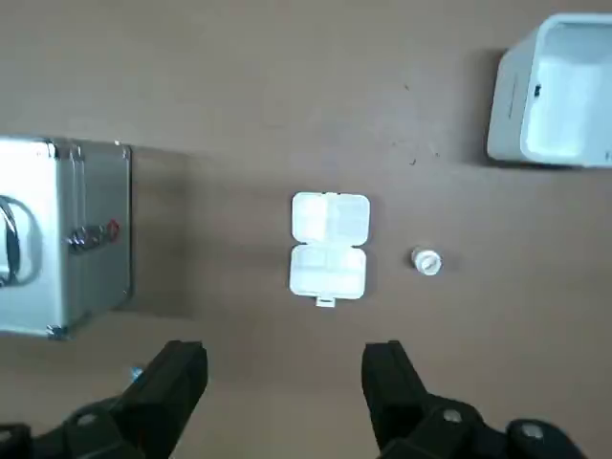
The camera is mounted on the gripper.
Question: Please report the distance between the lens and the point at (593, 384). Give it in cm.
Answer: 56

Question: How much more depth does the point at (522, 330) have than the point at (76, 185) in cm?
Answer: 11

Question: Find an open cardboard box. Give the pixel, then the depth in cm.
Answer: not in view

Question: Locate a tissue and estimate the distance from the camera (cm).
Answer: no tissue visible

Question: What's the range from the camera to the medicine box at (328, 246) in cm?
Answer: 55

